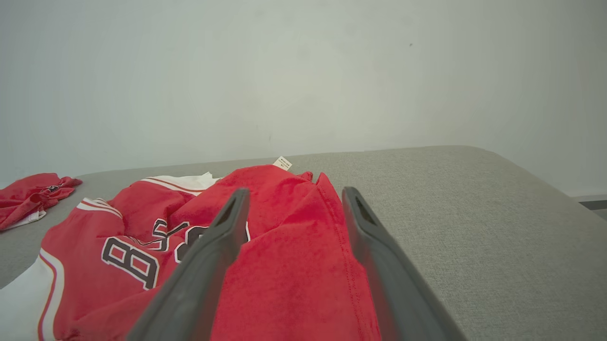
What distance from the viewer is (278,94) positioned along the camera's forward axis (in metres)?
0.620

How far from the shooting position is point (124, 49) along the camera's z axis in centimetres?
59.3

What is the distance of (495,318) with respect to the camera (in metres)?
0.177

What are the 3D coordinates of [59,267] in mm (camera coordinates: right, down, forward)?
(-278, 91, 246)

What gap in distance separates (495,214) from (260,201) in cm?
29.0

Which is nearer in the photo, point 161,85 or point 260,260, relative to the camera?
point 260,260

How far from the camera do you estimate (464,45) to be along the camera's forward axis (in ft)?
1.758

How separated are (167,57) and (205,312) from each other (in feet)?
2.409

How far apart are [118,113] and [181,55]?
0.280 m

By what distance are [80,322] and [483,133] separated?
0.856 m

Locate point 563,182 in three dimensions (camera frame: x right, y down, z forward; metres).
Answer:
(0.780, -0.017, 0.661)

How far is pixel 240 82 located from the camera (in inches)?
24.10

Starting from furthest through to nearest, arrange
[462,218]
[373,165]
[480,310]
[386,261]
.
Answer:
[373,165] > [462,218] > [480,310] > [386,261]

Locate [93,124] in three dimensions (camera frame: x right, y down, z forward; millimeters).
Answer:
(-656, -198, 695)

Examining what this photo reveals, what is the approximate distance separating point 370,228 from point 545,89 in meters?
0.803

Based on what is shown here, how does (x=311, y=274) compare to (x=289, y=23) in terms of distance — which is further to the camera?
(x=289, y=23)

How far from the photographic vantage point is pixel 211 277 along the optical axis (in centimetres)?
6.9

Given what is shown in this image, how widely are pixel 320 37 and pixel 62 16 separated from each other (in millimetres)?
690

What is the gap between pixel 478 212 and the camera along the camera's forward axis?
278 mm

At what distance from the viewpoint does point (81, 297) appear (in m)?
0.211

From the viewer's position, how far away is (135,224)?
0.284m

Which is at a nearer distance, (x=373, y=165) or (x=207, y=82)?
(x=373, y=165)

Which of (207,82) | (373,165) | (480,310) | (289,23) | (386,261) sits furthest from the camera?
(207,82)
